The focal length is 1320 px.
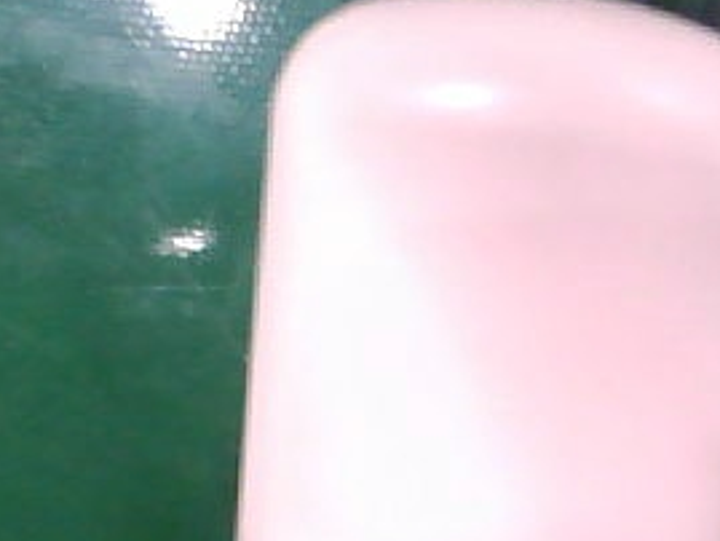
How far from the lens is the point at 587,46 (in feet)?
0.298

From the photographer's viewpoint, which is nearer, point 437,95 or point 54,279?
point 437,95

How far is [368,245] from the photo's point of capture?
98 millimetres

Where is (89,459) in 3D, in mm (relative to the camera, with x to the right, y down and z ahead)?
(-33, 24, 166)

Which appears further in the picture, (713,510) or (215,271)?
(215,271)

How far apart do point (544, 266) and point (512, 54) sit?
1.5 cm

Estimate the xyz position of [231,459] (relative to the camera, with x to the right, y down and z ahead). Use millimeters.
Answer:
(-16, 23, 164)

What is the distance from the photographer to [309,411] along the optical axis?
103 millimetres

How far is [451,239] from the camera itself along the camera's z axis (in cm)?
9.6

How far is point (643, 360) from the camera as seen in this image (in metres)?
0.096

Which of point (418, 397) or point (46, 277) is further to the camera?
point (46, 277)

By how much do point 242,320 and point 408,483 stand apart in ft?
0.201

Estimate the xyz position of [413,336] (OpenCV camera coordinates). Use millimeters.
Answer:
(4, 5, 98)

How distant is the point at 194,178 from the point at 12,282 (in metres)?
0.027

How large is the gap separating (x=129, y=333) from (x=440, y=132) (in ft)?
0.253

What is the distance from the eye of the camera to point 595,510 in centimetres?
9.9

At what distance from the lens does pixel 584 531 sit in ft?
0.327

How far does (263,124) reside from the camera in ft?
0.496

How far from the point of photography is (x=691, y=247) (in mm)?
94

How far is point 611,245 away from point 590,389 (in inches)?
0.44
